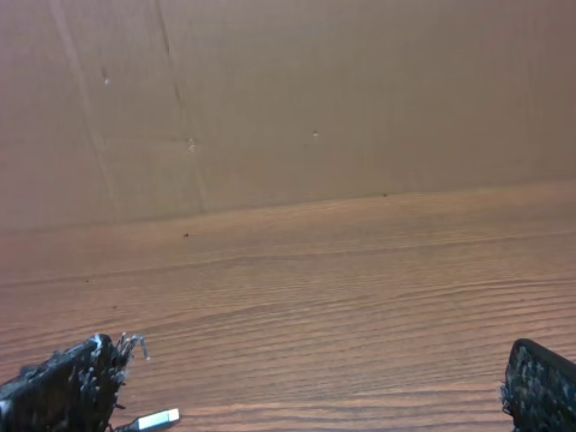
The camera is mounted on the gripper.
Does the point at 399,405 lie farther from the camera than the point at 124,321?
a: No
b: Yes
a
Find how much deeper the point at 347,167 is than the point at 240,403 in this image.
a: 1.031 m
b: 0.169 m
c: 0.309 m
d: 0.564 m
c
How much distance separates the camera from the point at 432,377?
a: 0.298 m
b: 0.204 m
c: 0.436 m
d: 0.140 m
a
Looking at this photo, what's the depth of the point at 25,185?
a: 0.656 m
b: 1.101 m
a
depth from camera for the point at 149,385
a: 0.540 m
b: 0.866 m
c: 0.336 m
c
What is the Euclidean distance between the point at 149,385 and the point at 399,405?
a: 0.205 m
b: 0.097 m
a
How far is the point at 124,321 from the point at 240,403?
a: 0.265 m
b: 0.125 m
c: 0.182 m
c
